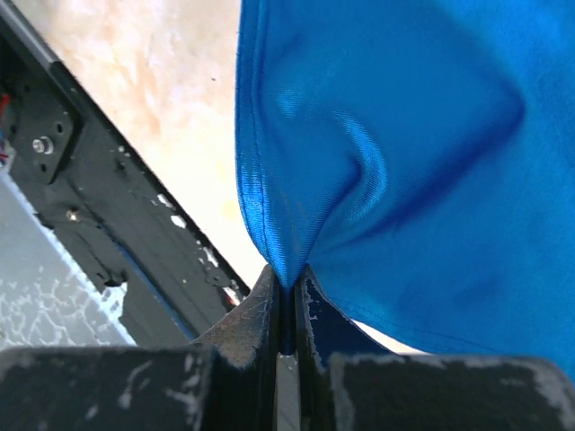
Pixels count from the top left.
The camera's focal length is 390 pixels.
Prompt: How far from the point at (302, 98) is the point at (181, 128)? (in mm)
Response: 94

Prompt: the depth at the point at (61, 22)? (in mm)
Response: 263

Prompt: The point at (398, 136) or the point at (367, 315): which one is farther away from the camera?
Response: point at (367, 315)

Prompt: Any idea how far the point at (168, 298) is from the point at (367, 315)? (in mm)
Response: 151

